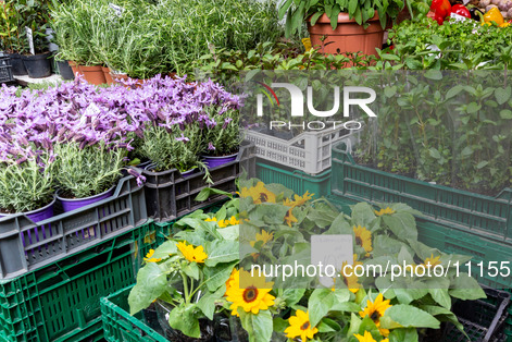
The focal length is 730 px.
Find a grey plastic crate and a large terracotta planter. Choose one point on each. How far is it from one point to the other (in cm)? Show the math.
Grey plastic crate: at (188, 187), depth ≈ 205.0 cm
Large terracotta planter: at (347, 35), depth ≈ 260.9 cm
Gap in the image plane ≈ 75.6 cm
Depth gap = 260.9 − 205.0 = 55.9 cm
Total distance = √(gap in the image plane² + depth gap²) = √(75.6² + 55.9²) = 94.0 cm
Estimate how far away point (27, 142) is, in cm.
189.3
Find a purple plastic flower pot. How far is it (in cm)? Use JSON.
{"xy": [84, 200], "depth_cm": 188.6}
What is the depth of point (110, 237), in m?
1.93
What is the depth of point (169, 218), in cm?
202.2
